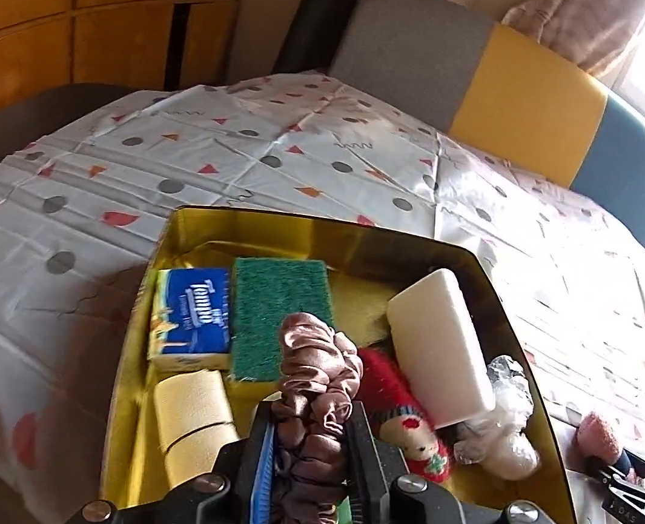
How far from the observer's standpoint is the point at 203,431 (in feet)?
0.578

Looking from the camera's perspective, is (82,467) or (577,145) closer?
(82,467)

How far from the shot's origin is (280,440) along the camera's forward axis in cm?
9.5

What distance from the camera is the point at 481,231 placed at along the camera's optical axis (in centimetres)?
50.1

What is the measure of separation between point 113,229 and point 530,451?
0.396 m

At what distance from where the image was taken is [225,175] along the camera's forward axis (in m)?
0.426

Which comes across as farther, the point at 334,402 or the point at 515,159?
the point at 515,159

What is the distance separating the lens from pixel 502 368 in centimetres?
24.2

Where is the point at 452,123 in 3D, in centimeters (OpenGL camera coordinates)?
(35.5, 38.9, -93.3)

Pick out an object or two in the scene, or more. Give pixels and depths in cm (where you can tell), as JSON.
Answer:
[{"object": "green scouring sponge", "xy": [278, 314]}, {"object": "blue tissue pack", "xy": [191, 314], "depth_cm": 23.4}, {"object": "clear plastic wad", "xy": [499, 423]}, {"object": "gold-lined box", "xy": [318, 235], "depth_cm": 32.4}, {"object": "red plush doll", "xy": [409, 417], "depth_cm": 19.3}, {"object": "beige foam roll", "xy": [194, 423], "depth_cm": 17.9}]

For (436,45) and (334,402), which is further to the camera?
(436,45)

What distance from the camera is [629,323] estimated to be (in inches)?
19.34

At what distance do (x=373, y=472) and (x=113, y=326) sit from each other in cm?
23.7

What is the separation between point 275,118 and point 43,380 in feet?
1.751

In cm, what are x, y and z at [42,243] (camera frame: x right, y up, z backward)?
(-26.4, 2.8, -28.1)

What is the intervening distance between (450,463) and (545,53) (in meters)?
1.060

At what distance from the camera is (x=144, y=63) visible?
90.9 centimetres

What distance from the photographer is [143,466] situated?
17.7 centimetres
